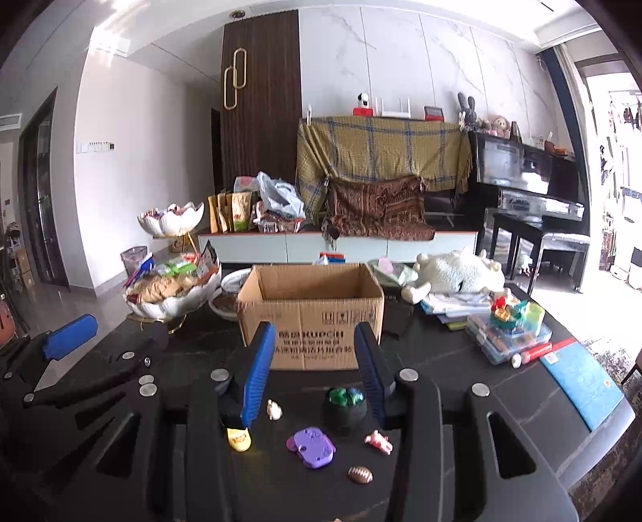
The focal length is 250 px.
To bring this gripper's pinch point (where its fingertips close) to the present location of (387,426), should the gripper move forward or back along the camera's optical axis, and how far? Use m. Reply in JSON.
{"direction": "back", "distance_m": 0.065}

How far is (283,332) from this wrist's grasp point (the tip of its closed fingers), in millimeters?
272

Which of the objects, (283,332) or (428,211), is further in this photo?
(428,211)

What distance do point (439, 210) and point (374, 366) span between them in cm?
183.8

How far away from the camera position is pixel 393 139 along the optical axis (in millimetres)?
1480

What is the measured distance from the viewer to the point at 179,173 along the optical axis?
9.305ft

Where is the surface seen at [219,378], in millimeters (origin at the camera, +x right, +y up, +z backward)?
(-33, -40, -74)

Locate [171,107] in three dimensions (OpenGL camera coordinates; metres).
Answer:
(-1.857, 2.013, -2.353)

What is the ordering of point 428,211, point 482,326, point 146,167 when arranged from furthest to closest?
1. point 146,167
2. point 428,211
3. point 482,326

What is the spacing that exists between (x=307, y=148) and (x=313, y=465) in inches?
65.77

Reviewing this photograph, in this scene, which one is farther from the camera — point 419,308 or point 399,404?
point 419,308

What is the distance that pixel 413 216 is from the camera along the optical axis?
1.638 m

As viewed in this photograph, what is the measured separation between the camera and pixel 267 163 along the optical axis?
5.862ft

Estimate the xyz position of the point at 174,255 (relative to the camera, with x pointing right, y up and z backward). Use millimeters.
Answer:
(-1635, 76, -2556)

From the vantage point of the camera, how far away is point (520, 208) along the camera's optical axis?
1.262 meters

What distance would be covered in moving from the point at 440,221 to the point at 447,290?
49.85 inches

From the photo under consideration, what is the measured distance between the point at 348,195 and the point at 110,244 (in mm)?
2199

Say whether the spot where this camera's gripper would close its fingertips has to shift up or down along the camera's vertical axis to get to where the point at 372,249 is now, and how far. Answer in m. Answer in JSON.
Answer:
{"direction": "up", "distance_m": 0.111}

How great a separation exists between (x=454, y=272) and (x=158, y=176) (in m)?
3.077

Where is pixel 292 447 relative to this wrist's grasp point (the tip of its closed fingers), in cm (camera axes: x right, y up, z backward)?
(-3.0, -21.4, -13.2)

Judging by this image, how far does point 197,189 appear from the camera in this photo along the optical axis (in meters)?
3.288

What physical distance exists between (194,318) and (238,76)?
186.2 cm

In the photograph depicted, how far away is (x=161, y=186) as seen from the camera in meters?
2.501

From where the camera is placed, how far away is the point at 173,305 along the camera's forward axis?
453 millimetres

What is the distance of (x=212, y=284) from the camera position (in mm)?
534

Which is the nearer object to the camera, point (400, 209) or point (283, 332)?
point (283, 332)

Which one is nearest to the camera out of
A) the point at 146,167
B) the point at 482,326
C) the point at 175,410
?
the point at 175,410
